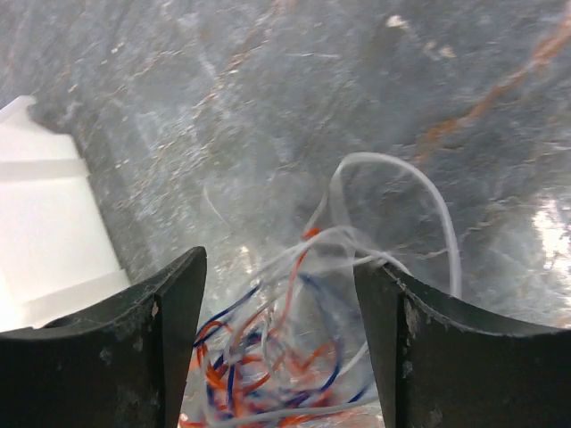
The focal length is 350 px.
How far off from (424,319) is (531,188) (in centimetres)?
8.5

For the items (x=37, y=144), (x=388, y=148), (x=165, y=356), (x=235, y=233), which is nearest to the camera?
(x=165, y=356)

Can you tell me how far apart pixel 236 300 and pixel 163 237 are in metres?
0.07

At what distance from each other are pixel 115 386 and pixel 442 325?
6.7cm

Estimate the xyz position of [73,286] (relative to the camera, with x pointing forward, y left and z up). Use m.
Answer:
(0.229, 0.139, -0.048)

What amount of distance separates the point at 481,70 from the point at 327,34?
6.7cm

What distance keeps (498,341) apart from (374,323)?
0.07m

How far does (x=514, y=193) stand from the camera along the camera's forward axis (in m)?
0.13

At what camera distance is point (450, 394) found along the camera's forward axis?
0.219ft

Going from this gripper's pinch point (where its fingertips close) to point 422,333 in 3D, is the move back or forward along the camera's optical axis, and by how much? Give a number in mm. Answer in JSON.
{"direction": "back", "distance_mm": 71}

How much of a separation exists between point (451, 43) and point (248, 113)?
0.10 metres

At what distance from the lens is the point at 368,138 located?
6.13 inches

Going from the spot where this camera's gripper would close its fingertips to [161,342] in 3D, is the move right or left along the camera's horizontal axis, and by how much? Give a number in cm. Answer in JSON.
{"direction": "left", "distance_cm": 3.1}

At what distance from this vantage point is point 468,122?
0.14 meters

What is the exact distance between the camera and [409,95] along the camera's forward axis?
0.14 meters

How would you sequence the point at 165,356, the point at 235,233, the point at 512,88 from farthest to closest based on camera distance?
the point at 235,233 → the point at 512,88 → the point at 165,356

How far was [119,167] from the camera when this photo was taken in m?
0.25

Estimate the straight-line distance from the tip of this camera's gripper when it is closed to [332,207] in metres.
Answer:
0.04

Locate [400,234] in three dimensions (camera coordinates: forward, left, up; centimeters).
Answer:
(15.6, -5.2, -0.9)

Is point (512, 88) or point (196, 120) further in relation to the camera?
point (196, 120)

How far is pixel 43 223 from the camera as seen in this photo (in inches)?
8.98

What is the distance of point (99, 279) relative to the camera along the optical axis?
0.800ft

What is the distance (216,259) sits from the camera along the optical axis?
0.706ft

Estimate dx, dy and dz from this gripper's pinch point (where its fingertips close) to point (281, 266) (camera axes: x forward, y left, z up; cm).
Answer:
(4.2, -0.1, -1.0)

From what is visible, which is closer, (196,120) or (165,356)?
(165,356)

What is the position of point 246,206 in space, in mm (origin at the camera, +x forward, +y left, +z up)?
(196, 21, 5)

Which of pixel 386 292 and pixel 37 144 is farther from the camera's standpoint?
pixel 37 144
